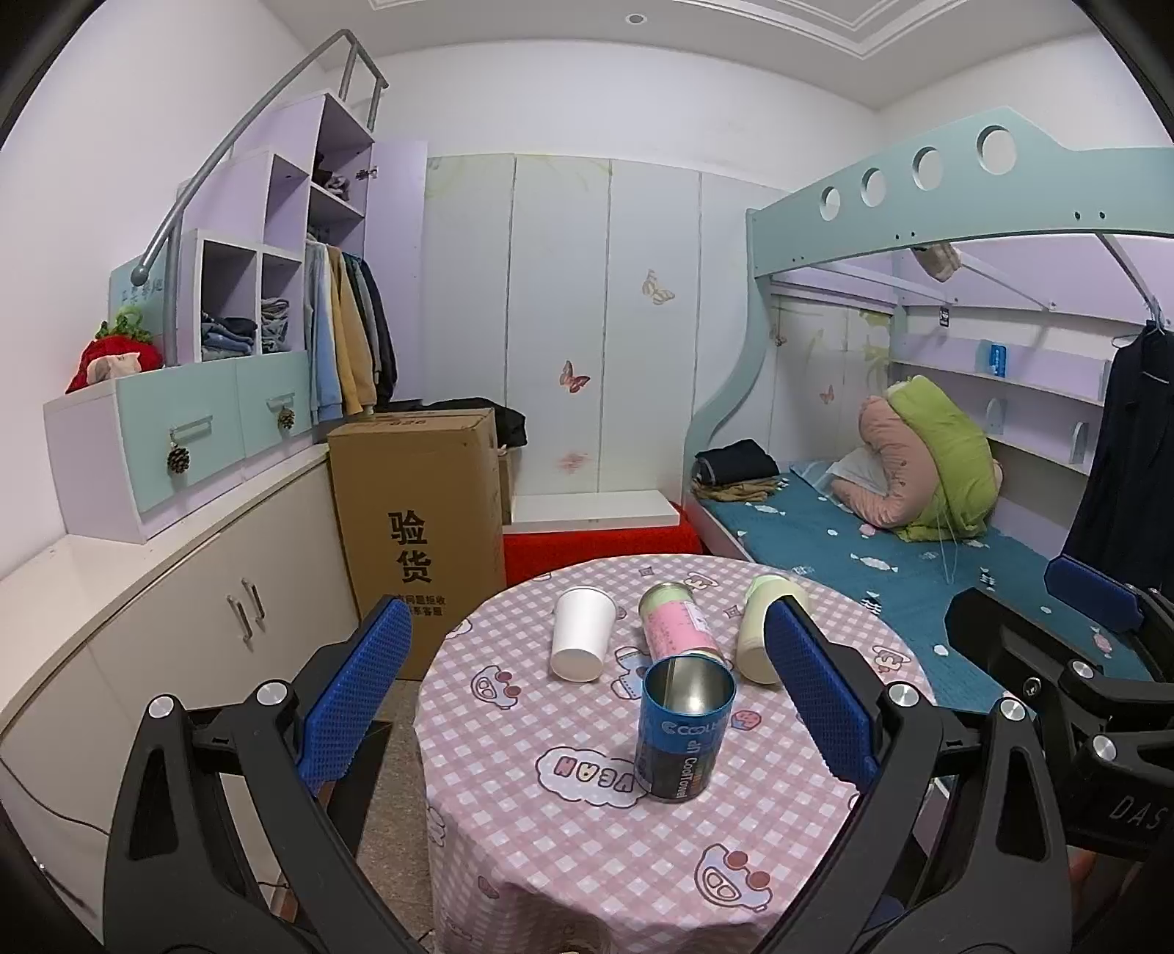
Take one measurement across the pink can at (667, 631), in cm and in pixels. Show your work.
Physical span ~ 6.5 cm
Edges: (646, 642), (702, 614)
Apparent span = sqrt((702 - 646)**2 + (642 - 614)**2) = 63 px
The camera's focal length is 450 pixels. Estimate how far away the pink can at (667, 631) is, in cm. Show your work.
Depth = focal length * physical span / apparent span = 450 * 6.5 / 63 = 46.4 cm
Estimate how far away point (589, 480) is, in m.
1.959
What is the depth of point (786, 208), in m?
1.375
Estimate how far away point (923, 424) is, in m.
1.346
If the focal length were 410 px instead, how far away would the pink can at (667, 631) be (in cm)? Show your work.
Depth = focal length * physical span / apparent span = 410 * 6.5 / 63 = 42.3 cm
